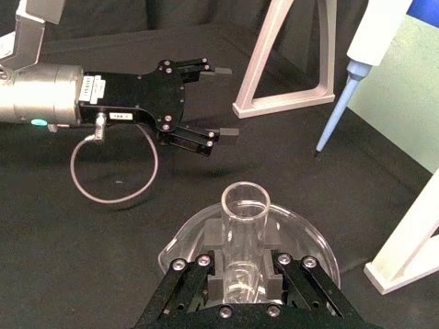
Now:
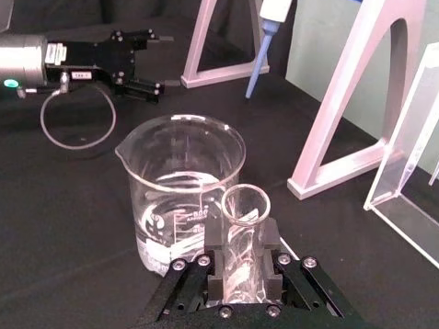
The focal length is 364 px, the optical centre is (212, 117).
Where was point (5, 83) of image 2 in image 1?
[33, 122]
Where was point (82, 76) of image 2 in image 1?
[121, 117]
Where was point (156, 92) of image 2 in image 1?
[209, 143]
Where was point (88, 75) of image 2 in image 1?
[129, 116]
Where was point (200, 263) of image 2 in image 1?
on the gripper
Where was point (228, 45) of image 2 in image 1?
[288, 64]
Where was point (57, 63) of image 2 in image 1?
[93, 102]
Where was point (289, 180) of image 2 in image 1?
[368, 265]
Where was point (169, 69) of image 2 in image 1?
[219, 91]
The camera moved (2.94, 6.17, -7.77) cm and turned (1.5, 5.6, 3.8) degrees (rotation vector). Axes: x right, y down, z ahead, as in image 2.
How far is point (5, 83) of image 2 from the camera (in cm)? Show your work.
Same point in image 1: (33, 122)
Lens distortion: small
Corrected for the turn = (33, 122) rotated by (-1.5, -5.6, -3.8) degrees = (-13, 146)
Parallax in y = 146 - 83 = 63 px
Pixels from centre = 146 - 117 = 29 px
Depth = (focal length * move down - pixels from centre * move ahead) / parallax = (364 * 6.17 - 29 * (-7.77)) / 63 = (2245.88 - (-225.33)) / 63 = 2471.21 / 63 = 39.2 cm
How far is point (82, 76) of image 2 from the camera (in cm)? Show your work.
Same point in image 1: (121, 117)
Lens distortion: small
Corrected for the turn = (121, 117) rotated by (-1.5, -5.6, -3.8) degrees = (83, 134)
Parallax in y = 134 - 76 = 58 px
Pixels from centre = 134 - 117 = 17 px
Depth = (focal length * move down - pixels from centre * move ahead) / parallax = (364 * 6.17 - 17 * (-7.77)) / 58 = (2245.88 - (-132.09)) / 58 = 2377.97 / 58 = 41.0 cm
